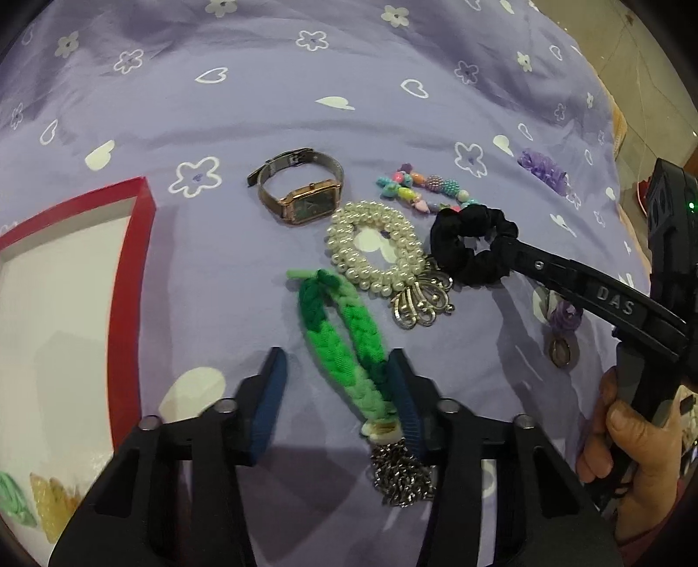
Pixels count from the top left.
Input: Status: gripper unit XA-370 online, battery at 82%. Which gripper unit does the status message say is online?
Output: The status message says unit XA-370 is online.
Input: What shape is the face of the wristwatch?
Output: The watch face is rectangular.
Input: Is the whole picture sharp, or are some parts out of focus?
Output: Slightly soft, with blurry gripper jaws up close.
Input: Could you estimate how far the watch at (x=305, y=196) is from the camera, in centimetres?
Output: 14.9 centimeters
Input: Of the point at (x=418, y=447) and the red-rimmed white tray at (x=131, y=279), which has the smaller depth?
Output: The point at (x=418, y=447)
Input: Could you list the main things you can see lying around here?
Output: There is a wristwatch, a pearl-like beaded bracelet, a colourful beaded band, a black scrunchie, a green braided band, a silvery chain and a white tray with a red rim, all on a patterned purple cloth.
